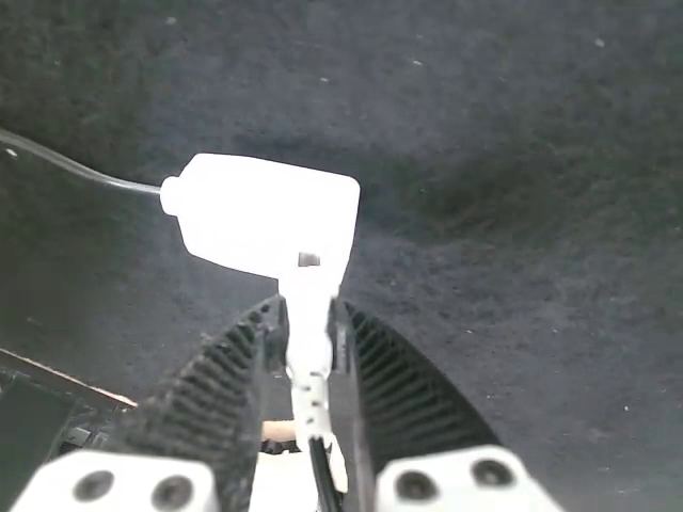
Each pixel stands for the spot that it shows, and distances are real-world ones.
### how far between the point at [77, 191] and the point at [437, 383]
13.6 cm

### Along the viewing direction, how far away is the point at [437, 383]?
9.8 cm

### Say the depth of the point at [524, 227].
15.4 cm

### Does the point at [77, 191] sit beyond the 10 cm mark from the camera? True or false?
True

